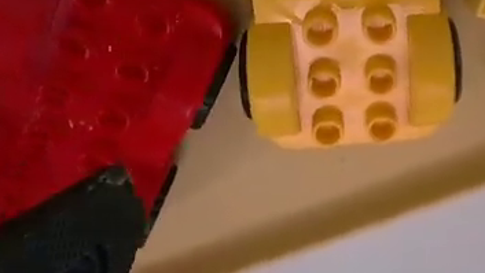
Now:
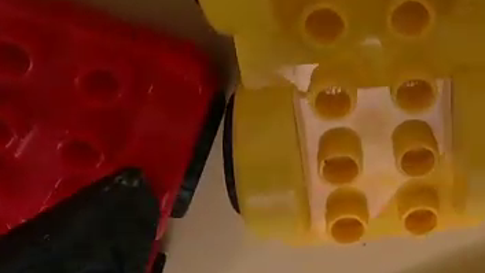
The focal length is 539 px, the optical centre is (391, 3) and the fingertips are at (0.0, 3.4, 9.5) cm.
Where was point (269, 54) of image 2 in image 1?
out of view
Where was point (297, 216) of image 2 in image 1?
[291, 117]
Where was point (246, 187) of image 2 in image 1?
[256, 93]
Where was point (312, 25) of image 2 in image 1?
out of view
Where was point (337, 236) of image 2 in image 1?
[320, 139]
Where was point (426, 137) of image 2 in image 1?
[388, 66]
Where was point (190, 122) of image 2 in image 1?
[211, 57]
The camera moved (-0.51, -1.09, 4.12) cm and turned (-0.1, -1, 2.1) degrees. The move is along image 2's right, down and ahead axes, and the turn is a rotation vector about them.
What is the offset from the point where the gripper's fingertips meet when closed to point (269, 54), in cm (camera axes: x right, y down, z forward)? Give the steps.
In image 1: out of view, so can't triangulate
Depth by eye ≈ 10.2 cm
Right of the camera = (x - centre x) × depth / focal length = (269 - 391) × 10.2 / 539 = -2.3 cm
Down from the camera = (y - centre y) × depth / focal length = (54 - 3) × 10.2 / 539 = 1.0 cm
Offset = (right, down, depth) - fingertips = (-2.3, 1.0, 10.2) - (0.0, 3.4, 9.5) = (-2.3, -2.4, 0.7) cm
Would the fingertips close on that exact spot? no
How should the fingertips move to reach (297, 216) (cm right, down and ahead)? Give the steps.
In image 1: (291, 117)
Lens distortion: small
Corrected for the turn = (291, 117) rotated by (0.1, 1, -2.1) degrees = (305, 119)
Disparity in y = 119 - 216 = -97 px
Pixels from centre = 119 - 3 = 116 px
Depth = (focal length × move down - pixels from centre × move ahead) / disparity = (539 × (-1.09) - 116 × 4.12) / (-97) = (-587.51 - 477.92) / (-97) = -1065.43 / (-97) = 11.0 cm
Right of the camera = (x - centre x) × depth / focal length = (297 - 391) × 11.0 / 539 = -1.9 cm
Down from the camera = (y - centre y) × depth / focal length = (216 - 3) × 11.0 / 539 = 4.3 cm
Offset = (right, down, depth) - fingertips = (-1.9, 4.3, 11.0) - (0.0, 3.4, 9.5) = (-1.9, 0.9, 1.5) cm
Would the fingertips close on that exact spot? maybe
